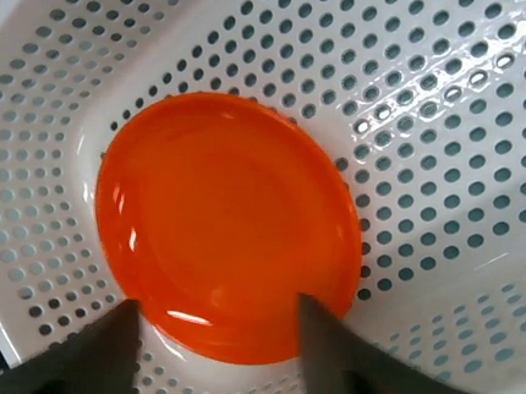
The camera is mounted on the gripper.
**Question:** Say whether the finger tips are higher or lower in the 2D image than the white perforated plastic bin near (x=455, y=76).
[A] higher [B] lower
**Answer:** B

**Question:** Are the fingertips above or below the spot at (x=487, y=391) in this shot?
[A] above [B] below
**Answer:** A

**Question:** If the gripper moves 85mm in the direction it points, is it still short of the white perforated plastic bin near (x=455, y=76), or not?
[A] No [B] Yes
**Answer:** B

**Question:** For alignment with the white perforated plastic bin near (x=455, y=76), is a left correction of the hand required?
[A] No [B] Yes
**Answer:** A

